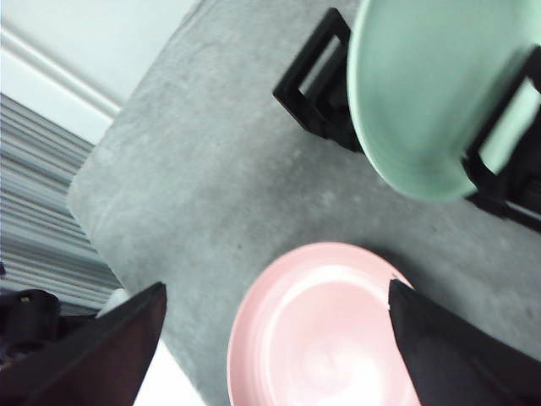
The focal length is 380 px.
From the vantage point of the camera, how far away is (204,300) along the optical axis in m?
0.470

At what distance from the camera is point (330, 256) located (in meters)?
0.367

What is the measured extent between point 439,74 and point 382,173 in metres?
0.094

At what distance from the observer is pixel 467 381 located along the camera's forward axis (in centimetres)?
8.0

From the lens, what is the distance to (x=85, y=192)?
74.7cm

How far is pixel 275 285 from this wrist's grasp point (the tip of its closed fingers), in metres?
0.273

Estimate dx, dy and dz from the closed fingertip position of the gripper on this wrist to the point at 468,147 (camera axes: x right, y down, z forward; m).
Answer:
(0.141, -0.070, 0.161)

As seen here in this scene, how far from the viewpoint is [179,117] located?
26.19 inches

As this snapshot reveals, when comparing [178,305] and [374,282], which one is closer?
[374,282]

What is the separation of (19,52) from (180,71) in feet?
2.715

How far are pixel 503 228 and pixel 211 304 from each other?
0.319 metres

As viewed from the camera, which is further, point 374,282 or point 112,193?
point 112,193

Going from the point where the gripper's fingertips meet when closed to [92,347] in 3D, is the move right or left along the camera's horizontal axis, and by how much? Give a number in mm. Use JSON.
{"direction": "left", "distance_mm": 41}

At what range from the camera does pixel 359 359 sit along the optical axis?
0.335 metres

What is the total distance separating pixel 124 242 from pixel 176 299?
0.564 ft

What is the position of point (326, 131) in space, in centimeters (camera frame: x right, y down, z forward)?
(5.8, -8.2, 44.6)

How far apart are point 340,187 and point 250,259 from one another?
5.37 inches

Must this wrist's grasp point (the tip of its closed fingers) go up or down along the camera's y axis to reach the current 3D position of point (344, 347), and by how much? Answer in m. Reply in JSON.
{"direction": "down", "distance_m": 0.102}

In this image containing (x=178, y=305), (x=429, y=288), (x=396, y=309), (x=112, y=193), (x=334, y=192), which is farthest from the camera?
(x=112, y=193)

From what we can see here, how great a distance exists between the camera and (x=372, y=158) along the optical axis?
0.269 metres

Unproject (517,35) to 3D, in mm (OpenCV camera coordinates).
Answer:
(195, -136, 310)

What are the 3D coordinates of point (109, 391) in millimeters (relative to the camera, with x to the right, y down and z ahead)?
(-39, 44, 89)

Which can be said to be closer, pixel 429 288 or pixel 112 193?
pixel 429 288

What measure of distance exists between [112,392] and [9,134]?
1486 mm

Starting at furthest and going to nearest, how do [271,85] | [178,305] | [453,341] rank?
[271,85], [178,305], [453,341]

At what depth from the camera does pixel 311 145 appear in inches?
18.62

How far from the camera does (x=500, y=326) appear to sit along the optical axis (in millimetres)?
294
